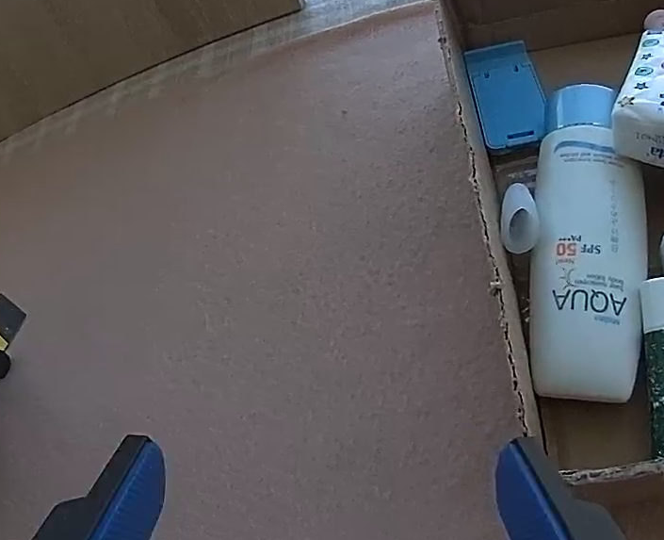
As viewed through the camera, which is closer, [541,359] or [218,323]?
[541,359]

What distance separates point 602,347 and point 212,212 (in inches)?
9.27

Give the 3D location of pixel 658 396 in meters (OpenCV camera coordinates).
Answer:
(0.111, 0.042, 0.172)

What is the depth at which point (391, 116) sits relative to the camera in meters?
0.328

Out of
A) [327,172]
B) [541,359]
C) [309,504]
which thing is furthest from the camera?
[327,172]

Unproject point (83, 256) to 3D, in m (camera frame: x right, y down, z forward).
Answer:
(-0.169, -0.010, 0.370)

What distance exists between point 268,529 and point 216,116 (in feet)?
0.921

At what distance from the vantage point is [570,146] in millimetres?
225

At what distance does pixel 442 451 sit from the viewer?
0.217 m

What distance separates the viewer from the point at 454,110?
1.021ft

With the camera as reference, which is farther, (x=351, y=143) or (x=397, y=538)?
(x=351, y=143)

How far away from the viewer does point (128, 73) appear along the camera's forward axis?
1.594 ft

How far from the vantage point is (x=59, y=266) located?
1.236 ft

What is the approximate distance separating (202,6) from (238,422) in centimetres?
34.5

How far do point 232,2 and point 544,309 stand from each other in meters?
0.366

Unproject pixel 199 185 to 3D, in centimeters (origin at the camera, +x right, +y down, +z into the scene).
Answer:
(-8.4, -5.4, 36.1)

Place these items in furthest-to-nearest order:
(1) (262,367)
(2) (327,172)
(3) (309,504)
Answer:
(2) (327,172) → (1) (262,367) → (3) (309,504)

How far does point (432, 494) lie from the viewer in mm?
209

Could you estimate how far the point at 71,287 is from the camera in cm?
35.9

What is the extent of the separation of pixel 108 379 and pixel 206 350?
6.7 cm

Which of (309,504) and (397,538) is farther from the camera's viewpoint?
(309,504)

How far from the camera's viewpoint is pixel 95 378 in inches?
12.11

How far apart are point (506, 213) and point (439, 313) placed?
5.8cm
